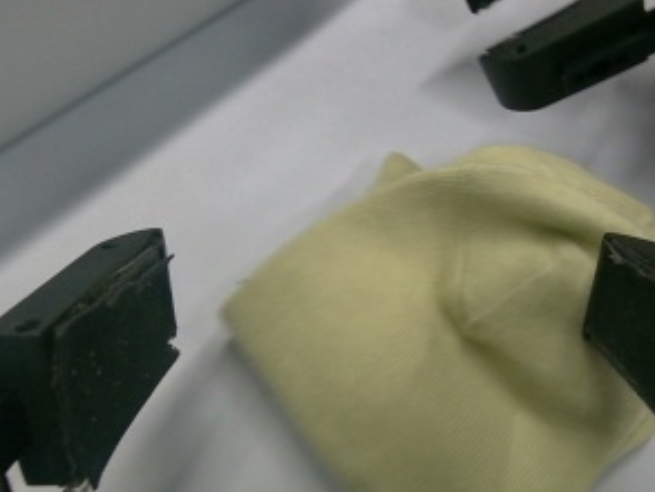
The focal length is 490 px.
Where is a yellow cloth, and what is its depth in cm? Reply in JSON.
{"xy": [405, 316], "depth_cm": 9.9}
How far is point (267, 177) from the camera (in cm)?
14.9
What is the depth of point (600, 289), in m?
0.088
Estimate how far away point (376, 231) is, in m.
0.105
